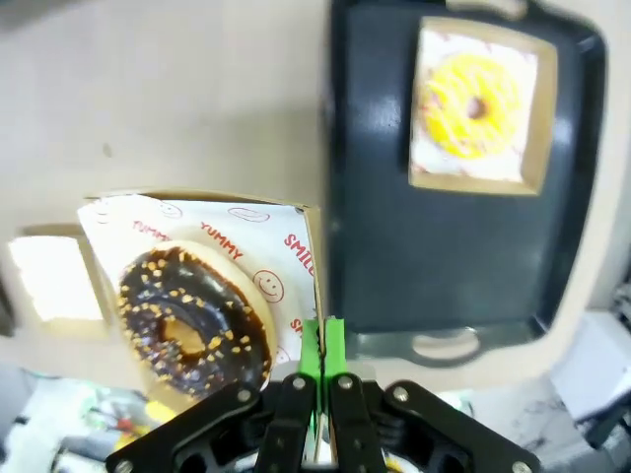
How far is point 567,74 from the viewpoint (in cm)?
27.3

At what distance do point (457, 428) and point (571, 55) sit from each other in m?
0.375

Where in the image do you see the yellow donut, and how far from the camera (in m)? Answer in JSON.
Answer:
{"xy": [472, 107], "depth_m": 0.258}

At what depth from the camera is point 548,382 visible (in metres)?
1.670

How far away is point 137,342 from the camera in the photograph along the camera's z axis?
15.8 centimetres

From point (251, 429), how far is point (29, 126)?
15.93 inches

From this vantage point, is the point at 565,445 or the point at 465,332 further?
the point at 565,445

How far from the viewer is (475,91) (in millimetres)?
253

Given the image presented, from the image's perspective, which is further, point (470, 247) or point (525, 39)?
point (470, 247)

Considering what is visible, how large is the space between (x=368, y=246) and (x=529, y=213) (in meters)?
0.181

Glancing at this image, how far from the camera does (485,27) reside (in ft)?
0.833

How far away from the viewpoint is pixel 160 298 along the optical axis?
143 mm

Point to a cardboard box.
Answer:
(315,246)

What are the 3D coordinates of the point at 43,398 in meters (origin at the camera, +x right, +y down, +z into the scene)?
(-0.605, 0.338, 0.563)

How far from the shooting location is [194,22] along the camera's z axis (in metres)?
0.259

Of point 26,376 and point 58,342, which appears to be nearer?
point 58,342

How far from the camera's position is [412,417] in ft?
0.284

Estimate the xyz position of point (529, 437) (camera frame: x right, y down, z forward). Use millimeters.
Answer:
(1465, 1347, 1945)

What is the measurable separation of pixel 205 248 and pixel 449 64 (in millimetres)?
231

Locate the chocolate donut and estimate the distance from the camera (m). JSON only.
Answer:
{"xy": [192, 319], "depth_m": 0.143}
